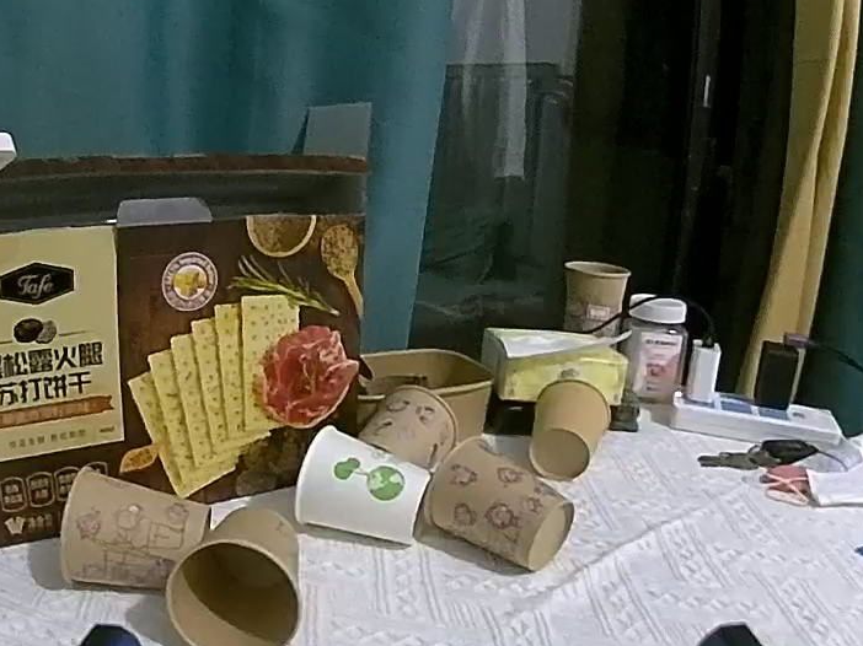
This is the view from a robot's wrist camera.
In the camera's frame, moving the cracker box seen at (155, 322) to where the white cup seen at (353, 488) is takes 5.3 inches right, 4.4 inches down and 0.6 inches forward.
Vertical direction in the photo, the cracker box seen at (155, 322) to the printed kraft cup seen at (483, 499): down.
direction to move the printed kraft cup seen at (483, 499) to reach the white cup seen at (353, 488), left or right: left
